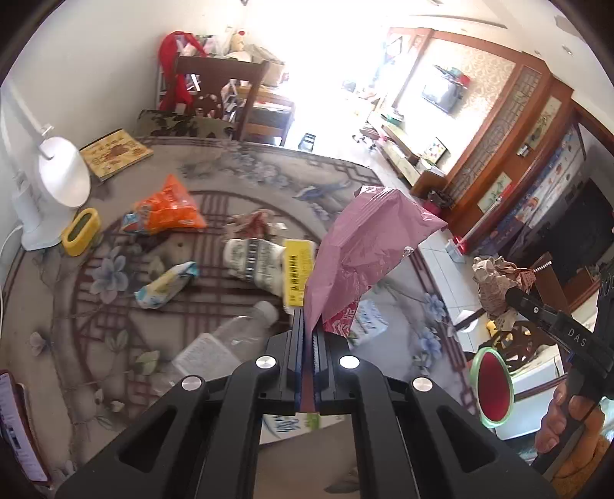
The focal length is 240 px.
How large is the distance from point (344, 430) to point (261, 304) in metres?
0.195

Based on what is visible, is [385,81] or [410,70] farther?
[385,81]

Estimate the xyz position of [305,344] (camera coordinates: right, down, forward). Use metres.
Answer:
(-0.001, 0.038, 0.099)

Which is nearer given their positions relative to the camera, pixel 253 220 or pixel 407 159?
pixel 253 220

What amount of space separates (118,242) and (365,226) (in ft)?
1.218

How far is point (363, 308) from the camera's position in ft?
1.006

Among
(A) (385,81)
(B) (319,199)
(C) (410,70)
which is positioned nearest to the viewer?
(B) (319,199)

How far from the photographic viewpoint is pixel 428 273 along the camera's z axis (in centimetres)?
47.5

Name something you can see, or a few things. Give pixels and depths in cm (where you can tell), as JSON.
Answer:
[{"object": "flat blue-and-yellow wrapper", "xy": [165, 286], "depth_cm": 25.6}, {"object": "pink bag", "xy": [365, 250], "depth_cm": 11.9}, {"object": "white desk lamp", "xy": [57, 184]}, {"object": "small yellow box", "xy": [80, 232]}, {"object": "table", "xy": [46, 291]}, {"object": "orange snack bag", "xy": [168, 211], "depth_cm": 30.3}]

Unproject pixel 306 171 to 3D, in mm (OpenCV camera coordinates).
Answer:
(-1, -218, 566)

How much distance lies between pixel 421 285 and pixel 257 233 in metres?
0.337

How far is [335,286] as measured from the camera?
0.113 metres

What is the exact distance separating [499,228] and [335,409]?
2.751 m

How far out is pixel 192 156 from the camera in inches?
18.60

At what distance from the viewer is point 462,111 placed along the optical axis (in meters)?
1.988

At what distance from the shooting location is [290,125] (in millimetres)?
1915

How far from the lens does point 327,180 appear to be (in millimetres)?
569

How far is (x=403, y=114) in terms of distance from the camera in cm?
308.7
